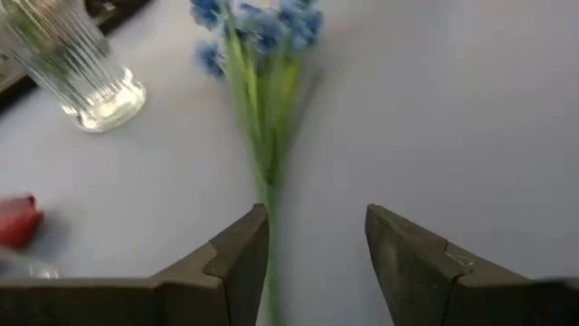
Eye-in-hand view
point (x=548, y=248) vs point (x=265, y=253), which is further away
(1) point (x=548, y=248) (2) point (x=265, y=253)
1
I'm checking: point (x=369, y=26) further than 500 mm from the camera?
(1) Yes (2) No
2
What distance is point (x=201, y=136) from the camera at?
(1) 102 mm (2) 49 mm (3) 211 mm (4) 24 mm
3
If I'm looking through this camera, how far away is point (x=223, y=63)?
(1) 367 mm (2) 133 mm (3) 221 mm
3
Pick the nearer of point (x=300, y=23) and point (x=209, y=196).
(1) point (x=209, y=196) (2) point (x=300, y=23)
1
